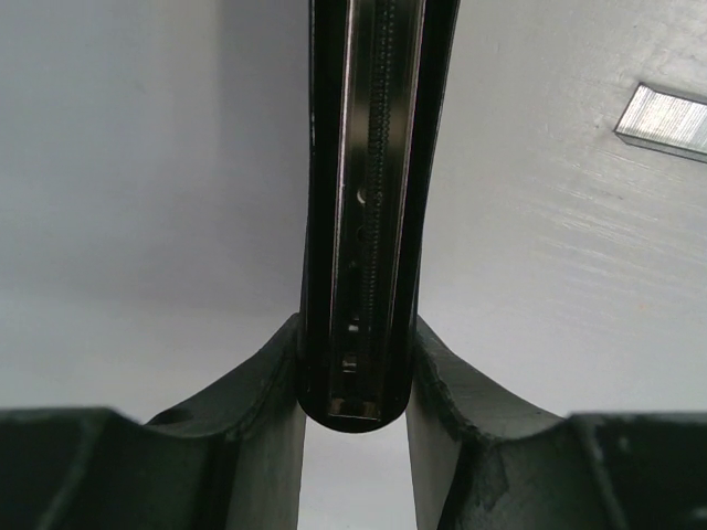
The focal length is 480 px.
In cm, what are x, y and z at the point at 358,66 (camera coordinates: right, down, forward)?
(0.1, -3.4, 8.2)

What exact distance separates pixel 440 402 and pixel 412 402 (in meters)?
0.01

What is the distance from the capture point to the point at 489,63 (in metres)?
0.11

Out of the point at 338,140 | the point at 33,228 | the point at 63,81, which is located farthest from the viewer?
the point at 33,228

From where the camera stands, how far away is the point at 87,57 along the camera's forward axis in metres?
0.12

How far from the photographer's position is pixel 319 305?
0.330 ft

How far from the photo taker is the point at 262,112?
12.2cm

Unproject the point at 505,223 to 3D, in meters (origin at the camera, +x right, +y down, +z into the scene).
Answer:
(0.043, -0.012, 0.134)

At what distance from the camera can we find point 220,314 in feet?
0.54

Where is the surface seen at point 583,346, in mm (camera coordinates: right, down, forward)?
(77, 27, 157)

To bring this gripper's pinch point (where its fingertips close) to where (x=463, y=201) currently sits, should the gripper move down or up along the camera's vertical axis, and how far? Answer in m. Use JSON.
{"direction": "up", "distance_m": 0.036}

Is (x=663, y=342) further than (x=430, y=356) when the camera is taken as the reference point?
Yes

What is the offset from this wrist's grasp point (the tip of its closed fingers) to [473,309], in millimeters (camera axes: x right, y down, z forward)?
(38, -4, 3)

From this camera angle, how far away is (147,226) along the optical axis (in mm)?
146

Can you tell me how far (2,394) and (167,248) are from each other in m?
0.12

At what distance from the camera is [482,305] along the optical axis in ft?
0.50

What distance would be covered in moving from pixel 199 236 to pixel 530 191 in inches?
3.82

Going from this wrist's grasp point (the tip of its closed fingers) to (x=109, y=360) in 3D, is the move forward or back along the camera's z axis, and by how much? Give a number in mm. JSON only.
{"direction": "forward", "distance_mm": 34}

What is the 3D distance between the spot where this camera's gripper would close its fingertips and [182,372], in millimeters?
78

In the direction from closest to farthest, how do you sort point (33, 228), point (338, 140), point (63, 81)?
point (338, 140)
point (63, 81)
point (33, 228)

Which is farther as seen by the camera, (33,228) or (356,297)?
(33,228)

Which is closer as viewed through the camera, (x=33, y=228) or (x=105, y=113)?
(x=105, y=113)

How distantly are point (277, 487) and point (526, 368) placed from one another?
11.8 cm

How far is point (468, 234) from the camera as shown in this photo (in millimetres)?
137

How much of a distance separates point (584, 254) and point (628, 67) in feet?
0.17

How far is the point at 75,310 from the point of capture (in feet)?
0.56

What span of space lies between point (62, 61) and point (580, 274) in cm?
15.2
